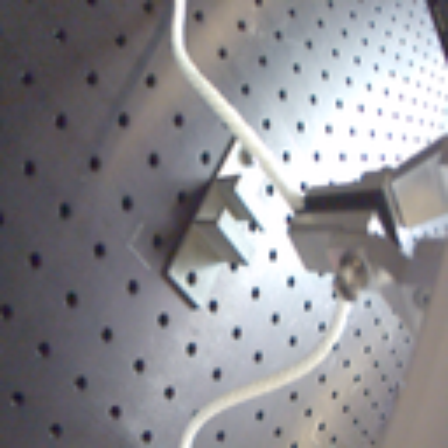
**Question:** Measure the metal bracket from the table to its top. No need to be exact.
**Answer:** Its top is 3 centimetres up.

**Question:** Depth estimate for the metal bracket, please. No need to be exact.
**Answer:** Maybe 21 centimetres.

